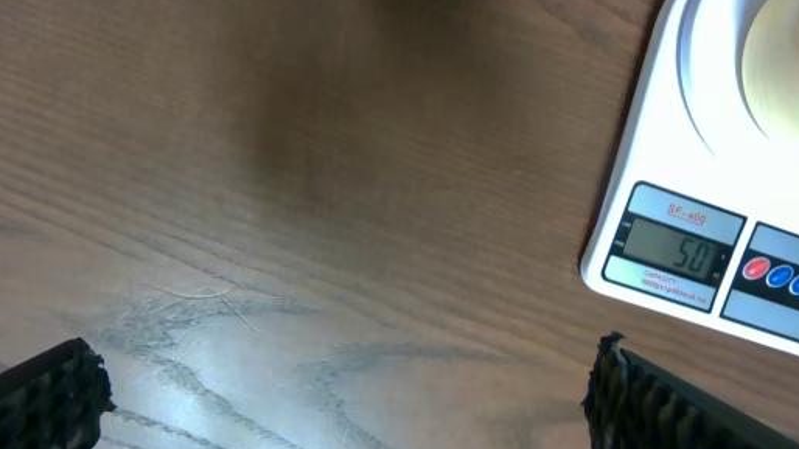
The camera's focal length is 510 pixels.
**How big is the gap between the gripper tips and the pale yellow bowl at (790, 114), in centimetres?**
25.4cm

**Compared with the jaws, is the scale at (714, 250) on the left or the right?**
right

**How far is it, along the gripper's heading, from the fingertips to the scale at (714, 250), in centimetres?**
15.7cm

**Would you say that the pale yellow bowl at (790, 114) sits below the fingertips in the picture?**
no

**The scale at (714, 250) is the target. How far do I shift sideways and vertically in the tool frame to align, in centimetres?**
right by 19.4cm / down by 6.9cm

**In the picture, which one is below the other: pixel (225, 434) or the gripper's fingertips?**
pixel (225, 434)

